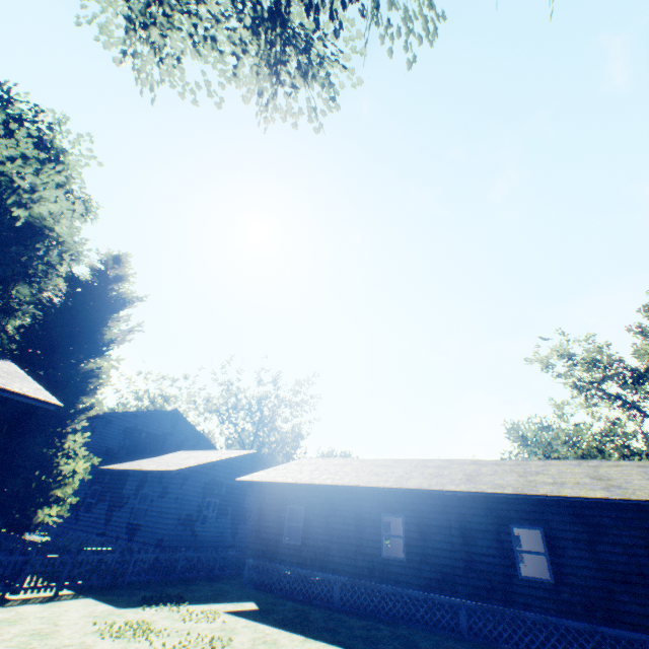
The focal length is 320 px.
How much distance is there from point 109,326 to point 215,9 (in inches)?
577

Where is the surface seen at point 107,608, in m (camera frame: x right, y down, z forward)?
(-6.83, 8.97, 10.23)

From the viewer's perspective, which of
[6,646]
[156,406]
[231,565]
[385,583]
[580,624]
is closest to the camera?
[6,646]

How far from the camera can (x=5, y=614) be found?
8898 millimetres

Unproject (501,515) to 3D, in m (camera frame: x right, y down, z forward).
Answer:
(6.71, 7.25, 12.31)

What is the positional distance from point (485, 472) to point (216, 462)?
1443 cm

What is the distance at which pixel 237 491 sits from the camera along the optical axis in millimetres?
20812

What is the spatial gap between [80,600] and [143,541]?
252 inches

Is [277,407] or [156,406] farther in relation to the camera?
[156,406]

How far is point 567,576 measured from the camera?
1072cm

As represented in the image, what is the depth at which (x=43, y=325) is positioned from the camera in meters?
15.7

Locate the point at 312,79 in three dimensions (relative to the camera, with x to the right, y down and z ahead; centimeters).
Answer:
(-59, -1233, 1634)

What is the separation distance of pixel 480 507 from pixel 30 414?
19720 mm

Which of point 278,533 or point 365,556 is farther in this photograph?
point 278,533

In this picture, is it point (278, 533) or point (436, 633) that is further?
point (278, 533)

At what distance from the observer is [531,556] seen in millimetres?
18594

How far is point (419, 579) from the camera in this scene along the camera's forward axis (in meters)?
12.5

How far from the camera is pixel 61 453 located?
14023mm

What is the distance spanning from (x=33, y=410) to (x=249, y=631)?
42.8 ft

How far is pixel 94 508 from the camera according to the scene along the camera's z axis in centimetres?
1970

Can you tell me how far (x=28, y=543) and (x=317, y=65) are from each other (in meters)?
21.5

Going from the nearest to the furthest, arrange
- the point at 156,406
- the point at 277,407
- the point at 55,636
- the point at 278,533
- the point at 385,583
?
1. the point at 55,636
2. the point at 385,583
3. the point at 278,533
4. the point at 277,407
5. the point at 156,406

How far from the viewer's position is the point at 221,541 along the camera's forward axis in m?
19.1
